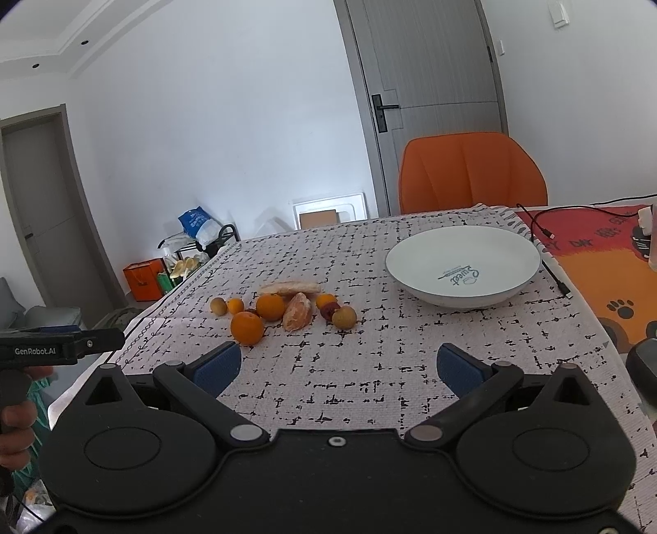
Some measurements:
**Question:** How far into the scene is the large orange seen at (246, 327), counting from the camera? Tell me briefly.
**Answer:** Somewhere near 343 millimeters.

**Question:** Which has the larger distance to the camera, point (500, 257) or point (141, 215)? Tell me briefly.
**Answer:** Point (141, 215) is more distant.

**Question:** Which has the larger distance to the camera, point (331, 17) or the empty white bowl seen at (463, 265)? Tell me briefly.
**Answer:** Point (331, 17), it's more distant.

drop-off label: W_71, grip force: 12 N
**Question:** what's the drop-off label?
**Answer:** W_71

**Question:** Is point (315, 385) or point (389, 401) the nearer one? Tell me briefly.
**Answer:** Closer: point (389, 401)

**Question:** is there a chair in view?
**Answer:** Yes, there's an orange one behind the table.

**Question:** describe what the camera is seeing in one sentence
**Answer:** A black gripper with blue pads faces a table with a black-and-white patterned cloth, holding a cluster of fruit and a white dish, in a white-walled room with grey doors.

